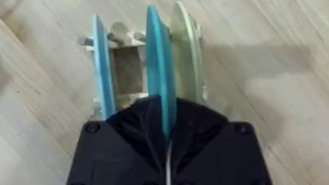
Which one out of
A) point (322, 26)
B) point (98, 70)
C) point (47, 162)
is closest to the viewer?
point (98, 70)

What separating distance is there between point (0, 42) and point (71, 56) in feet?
0.275

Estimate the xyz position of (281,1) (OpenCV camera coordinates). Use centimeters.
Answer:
(12.9, -10.0, 33.1)

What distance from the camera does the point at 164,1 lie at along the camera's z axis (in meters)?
0.336

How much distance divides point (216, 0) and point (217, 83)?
0.092 m

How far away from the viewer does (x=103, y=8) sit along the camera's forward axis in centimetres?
33.9

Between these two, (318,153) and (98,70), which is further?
(318,153)

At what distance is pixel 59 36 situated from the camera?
0.343 meters

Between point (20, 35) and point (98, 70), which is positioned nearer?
point (98, 70)

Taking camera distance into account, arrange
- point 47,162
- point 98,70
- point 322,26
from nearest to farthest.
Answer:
1. point 98,70
2. point 322,26
3. point 47,162

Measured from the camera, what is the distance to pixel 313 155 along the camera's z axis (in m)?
0.348

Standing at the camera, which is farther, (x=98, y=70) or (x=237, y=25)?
(x=237, y=25)

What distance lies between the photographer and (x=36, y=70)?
1.142 ft

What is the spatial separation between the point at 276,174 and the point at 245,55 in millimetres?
140

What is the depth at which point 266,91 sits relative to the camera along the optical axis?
34.2cm

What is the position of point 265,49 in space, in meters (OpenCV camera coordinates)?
(0.113, -0.048, 0.337)

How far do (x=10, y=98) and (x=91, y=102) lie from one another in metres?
0.095

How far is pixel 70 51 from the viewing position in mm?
345

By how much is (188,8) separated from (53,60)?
16.5 centimetres

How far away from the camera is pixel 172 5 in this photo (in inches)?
13.23

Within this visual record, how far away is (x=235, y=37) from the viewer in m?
0.337

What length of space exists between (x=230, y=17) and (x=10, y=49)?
25.2cm

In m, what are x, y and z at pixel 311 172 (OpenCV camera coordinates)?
(0.169, 0.091, 0.350)
